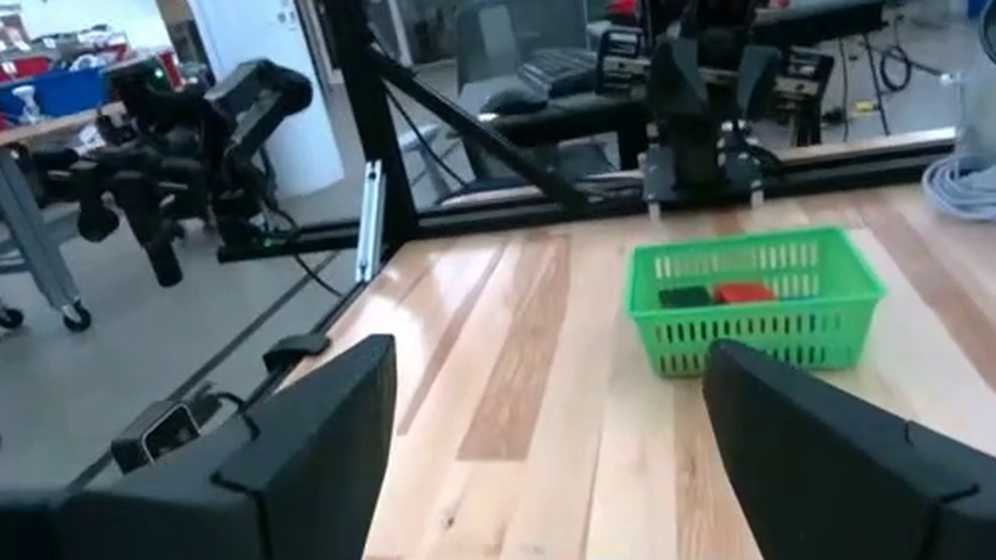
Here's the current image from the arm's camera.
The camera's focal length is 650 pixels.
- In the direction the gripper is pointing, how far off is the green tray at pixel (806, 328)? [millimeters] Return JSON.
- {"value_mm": 257}
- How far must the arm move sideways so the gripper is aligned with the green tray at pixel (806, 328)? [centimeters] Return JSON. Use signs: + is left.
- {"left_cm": -18.2}
